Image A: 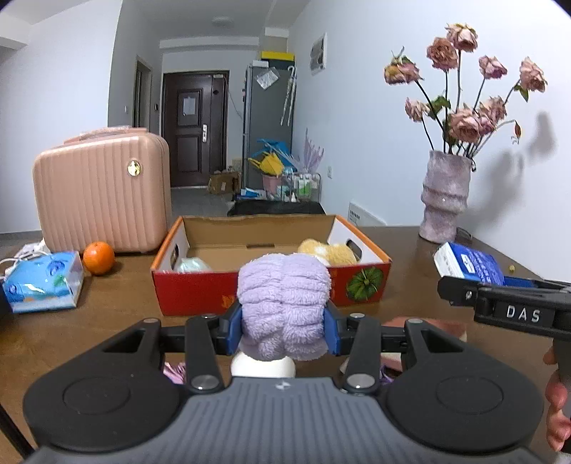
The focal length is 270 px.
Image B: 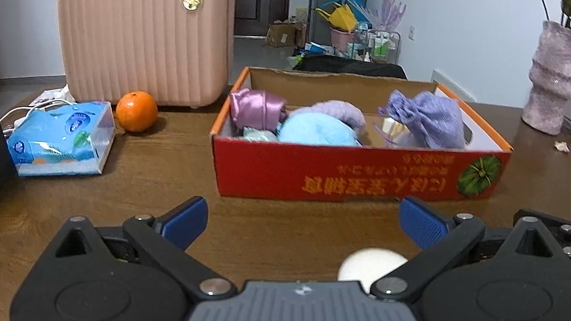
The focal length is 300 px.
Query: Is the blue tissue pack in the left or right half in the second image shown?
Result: left
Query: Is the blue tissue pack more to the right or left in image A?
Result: right
